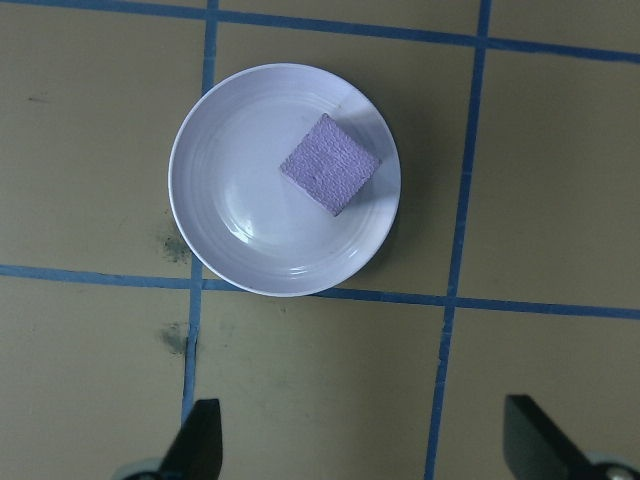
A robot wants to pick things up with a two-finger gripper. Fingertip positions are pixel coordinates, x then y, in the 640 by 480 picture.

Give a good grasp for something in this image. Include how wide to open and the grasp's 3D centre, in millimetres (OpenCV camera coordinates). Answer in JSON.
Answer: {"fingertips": [[291, 135], [365, 198]], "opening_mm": 81, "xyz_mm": [3, -59, 389]}

